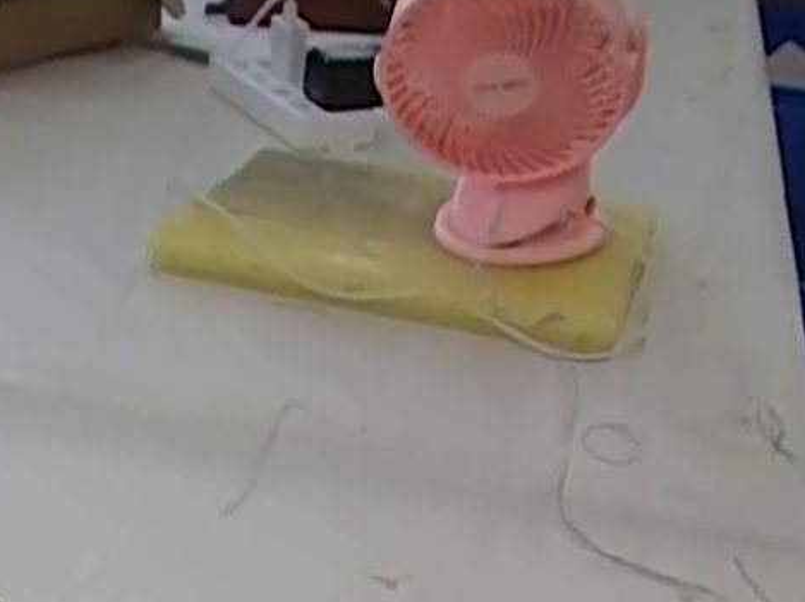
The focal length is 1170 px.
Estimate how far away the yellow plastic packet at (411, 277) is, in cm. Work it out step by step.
Edge pixels: (164, 219), (629, 315)
True size: about 30.1 cm
Size in pixels = sqrt((629 - 164)^2 + (315 - 219)^2) = 475 px
Distance from the camera = focal length * true size / size in pixels = 1170 * 30.1 / 475 = 74.1 cm
